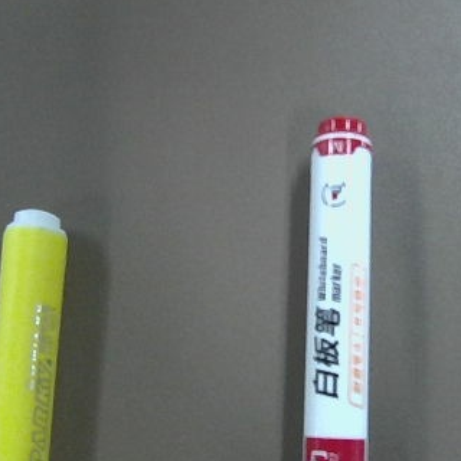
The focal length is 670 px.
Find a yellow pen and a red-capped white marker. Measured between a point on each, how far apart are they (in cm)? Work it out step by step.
Yellow pen: pixel (22, 428), depth ≈ 15.9 cm
Red-capped white marker: pixel (340, 385), depth ≈ 15.6 cm
Gap in the image plane ≈ 7.6 cm
Depth gap = 15.9 − 15.6 = 0.3 cm
Straight-line distance = √(gap in the image plane² + depth gap²) = √(7.6² + 0.3²) = 7.6 cm
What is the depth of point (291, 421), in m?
0.172
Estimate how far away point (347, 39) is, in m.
0.194
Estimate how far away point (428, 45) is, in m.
0.194
